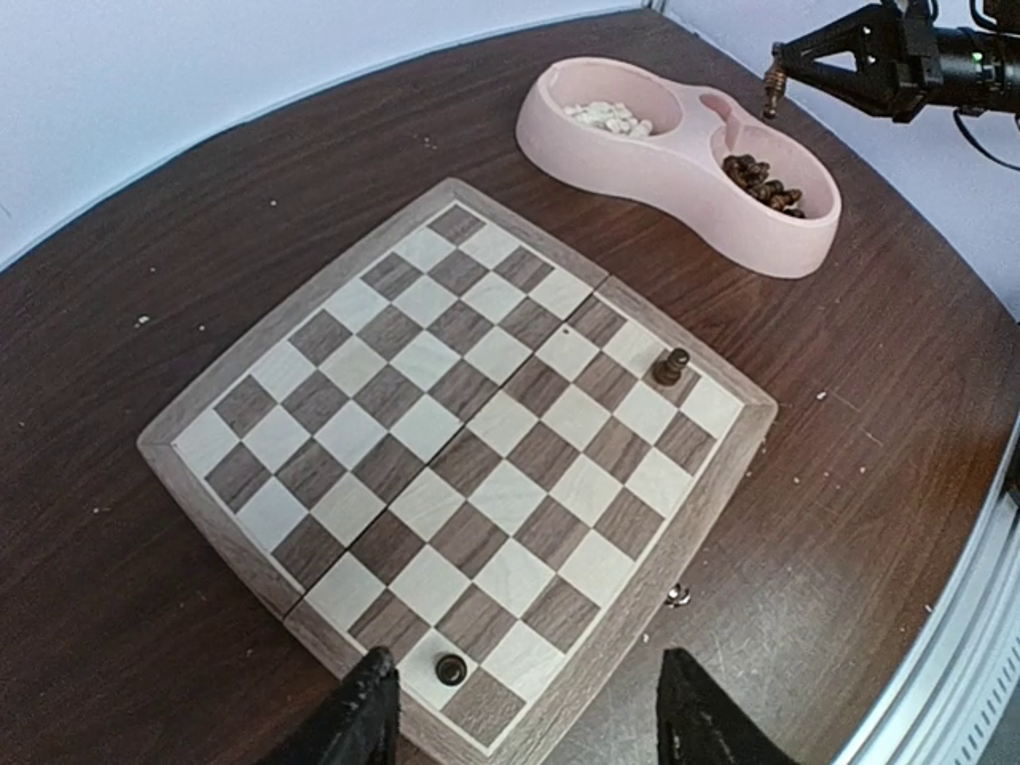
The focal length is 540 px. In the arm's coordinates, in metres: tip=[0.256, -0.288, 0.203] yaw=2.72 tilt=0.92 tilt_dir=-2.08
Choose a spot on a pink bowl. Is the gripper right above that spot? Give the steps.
Pink bowl: pixel (666, 171)
Where the gripper would land: (489, 667)
Gap right in the image: about 0.128 m
Gap up in the image: about 0.351 m
Image right, in the arm's axes = (cos(yaw), sin(yaw)) = (cos(2.72), sin(2.72)) = (-0.912, 0.409)
Image up, in the arm's axes = (-sin(yaw), cos(yaw)) = (-0.409, -0.912)
Move = gap right * image right + gap up * image up = 0.128 * (-0.912, 0.409) + 0.351 * (-0.409, -0.912) = (-0.260, -0.268) m
Goal = tip + move = (0.256, -0.288) + (-0.260, -0.268) = (-0.004, -0.556) m
Length of the move = sqrt((-0.260)^2 + (-0.268)^2) = 0.373 m
Lined up (within 0.02 m)? 0.373 >= 0.02, so no
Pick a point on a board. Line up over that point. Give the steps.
Board: pixel (440, 461)
Where the gripper would land: (489, 667)
Gap right in the image: about -0.029 m
Gap up in the image: about 0.106 m
Image right, in the arm's axes = (cos(yaw), sin(yaw)) = (cos(2.72), sin(2.72)) = (-0.912, 0.409)
Image up, in the arm's axes = (-sin(yaw), cos(yaw)) = (-0.409, -0.912)
Move = gap right * image right + gap up * image up = -0.029 * (-0.912, 0.409) + 0.106 * (-0.409, -0.912) = (-0.017, -0.109) m
Goal = tip + move = (0.256, -0.288) + (-0.017, -0.109) = (0.239, -0.397) m
Length of the move = sqrt((-0.017)^2 + (-0.109)^2) = 0.110 m
Lined up before the move (within 0.02 m)? 0.110 >= 0.02, so no
